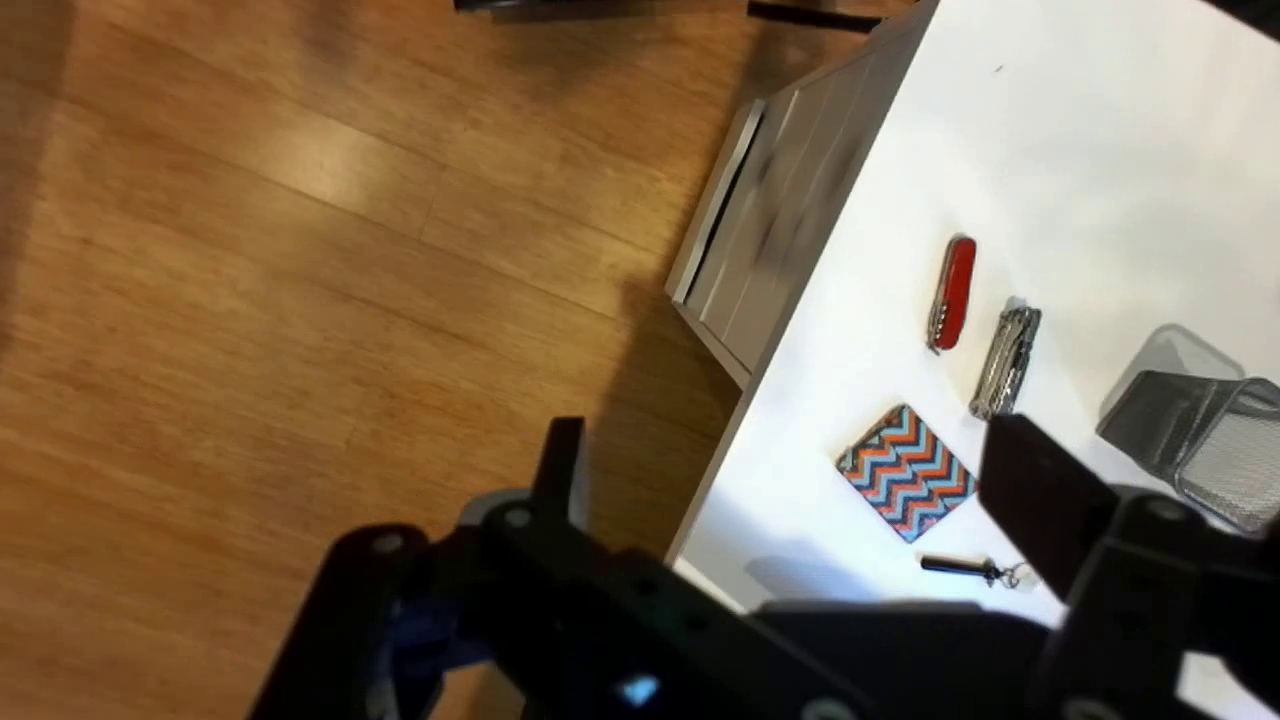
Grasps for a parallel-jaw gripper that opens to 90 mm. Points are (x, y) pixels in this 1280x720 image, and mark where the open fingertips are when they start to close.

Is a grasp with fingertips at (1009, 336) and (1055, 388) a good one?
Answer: No

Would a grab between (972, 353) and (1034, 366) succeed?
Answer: Yes

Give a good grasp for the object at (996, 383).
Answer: [[978, 333], [1029, 381]]

